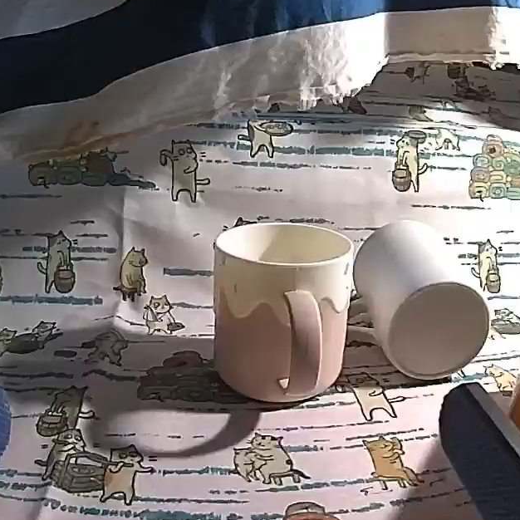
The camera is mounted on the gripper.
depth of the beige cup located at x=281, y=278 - 0.261 meters
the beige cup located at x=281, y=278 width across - 0.075 meters
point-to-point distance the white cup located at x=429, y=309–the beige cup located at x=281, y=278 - 0.103 meters
